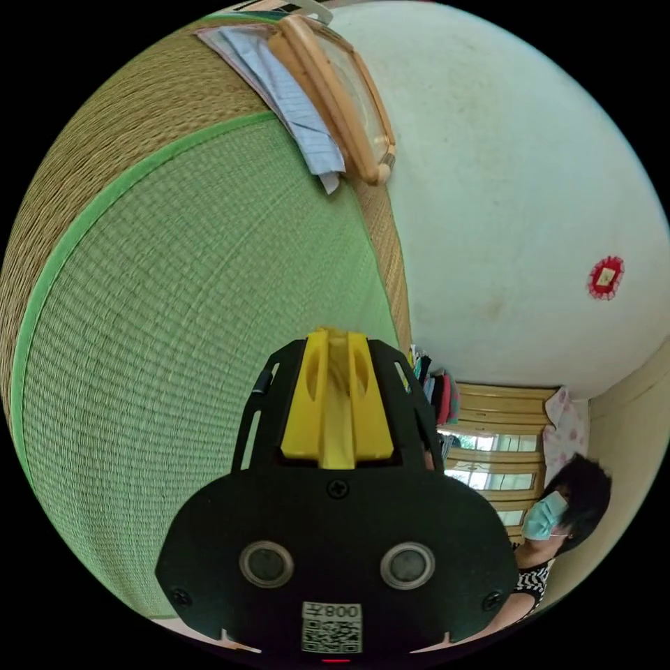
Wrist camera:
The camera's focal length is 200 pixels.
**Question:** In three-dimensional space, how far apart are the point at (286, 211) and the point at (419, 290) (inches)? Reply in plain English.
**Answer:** The vector from the point at (286, 211) to the point at (419, 290) has a length of 26.2 inches.

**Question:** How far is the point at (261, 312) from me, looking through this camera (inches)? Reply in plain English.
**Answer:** The point at (261, 312) has a depth from the camera of 5.3 inches.

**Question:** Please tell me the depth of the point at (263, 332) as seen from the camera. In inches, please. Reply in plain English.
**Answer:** Along the camera's viewing axis, the point at (263, 332) is 5.4 inches out.

